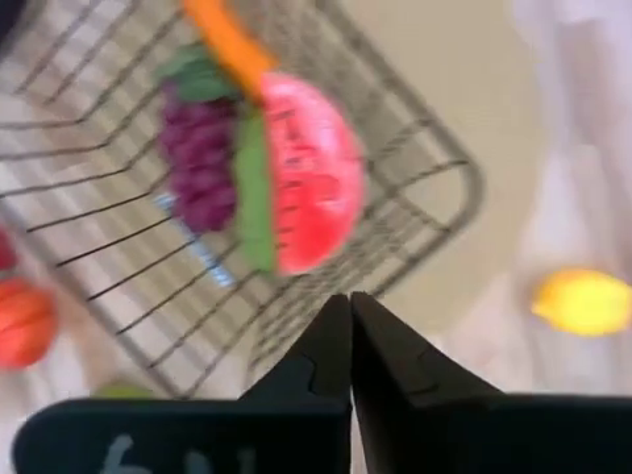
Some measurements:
Depth check: which is nearer the camera, point [485, 184] or point [317, 358]? Return JSON. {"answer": "point [317, 358]"}
Range to point [304, 96] (centimetres)? Roughly is fine. Return JSON. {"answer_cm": 30}
Checking: how far is point [15, 178] from my camera right now (centimetres)? Roughly is fine. Return JSON. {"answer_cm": 38}
Estimate how far from the lens point [241, 232] is. Give it in centimetres. Roughly is fine. Return JSON. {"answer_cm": 33}
Where along the depth axis is point [570, 124], counting from the camera (centimetres)? Roughly is fine. Return JSON. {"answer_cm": 33}
need distance point [304, 96] to point [120, 92]
Give it in centimetres. Roughly is fine. Return JSON. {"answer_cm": 17}
What's the depth of point [120, 92] in this frame (centimetres)? Roughly is fine. Return JSON. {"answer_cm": 36}
